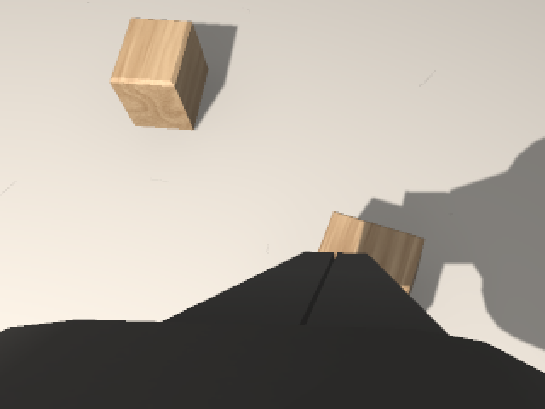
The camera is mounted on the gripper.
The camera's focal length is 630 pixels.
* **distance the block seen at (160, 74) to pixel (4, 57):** 104 millimeters.
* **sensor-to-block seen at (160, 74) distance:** 263 millimeters.
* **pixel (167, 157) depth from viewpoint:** 288 millimeters.
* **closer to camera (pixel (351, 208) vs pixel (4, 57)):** Pixel (351, 208).
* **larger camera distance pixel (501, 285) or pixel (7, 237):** Pixel (7, 237).
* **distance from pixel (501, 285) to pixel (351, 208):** 69 millimeters.
